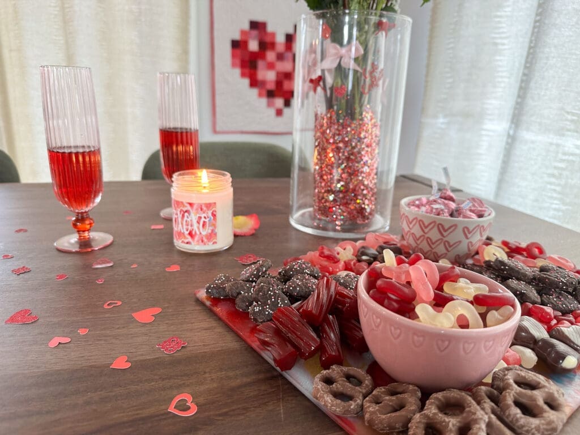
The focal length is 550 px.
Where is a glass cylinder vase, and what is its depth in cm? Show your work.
Location: (347, 120)
Edge pixels: (337, 237), (358, 10)
Size in the image = sqrt((358 - 337)^2 + (237 - 10)^2) = 228 px
Actual size ≈ 29.4 cm
Distance from the camera = focal length * actual size / size in the image = 550 * 29.4 / 228 = 70.9 cm
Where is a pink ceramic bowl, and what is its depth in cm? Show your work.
Location: (434, 342)
Edge pixels: (363, 333), (504, 351)
Size in the image = sqrt((504 - 363)^2 + (351 - 333)^2) = 142 px
Actual size ≈ 10.1 cm
Distance from the camera = focal length * actual size / size in the image = 550 * 10.1 / 142 = 39.1 cm
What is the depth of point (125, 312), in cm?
50.0
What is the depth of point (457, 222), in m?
0.584
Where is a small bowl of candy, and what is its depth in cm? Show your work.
Location: (435, 323)
Edge pixels: (358, 306), (510, 339)
Size in the image = sqrt((510 - 358)^2 + (339 - 306)^2) = 156 px
Actual size ≈ 11.3 cm
Distance from the camera = focal length * actual size / size in the image = 550 * 11.3 / 156 = 39.8 cm
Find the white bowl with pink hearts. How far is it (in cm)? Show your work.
Location: (443, 233)
Edge pixels: (401, 225), (485, 239)
Size in the image = sqrt((485 - 401)^2 + (239 - 225)^2) = 85 px
Actual size ≈ 9.1 cm
Distance from the camera = focal length * actual size / size in the image = 550 * 9.1 / 85 = 58.9 cm
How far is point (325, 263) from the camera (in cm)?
58.6
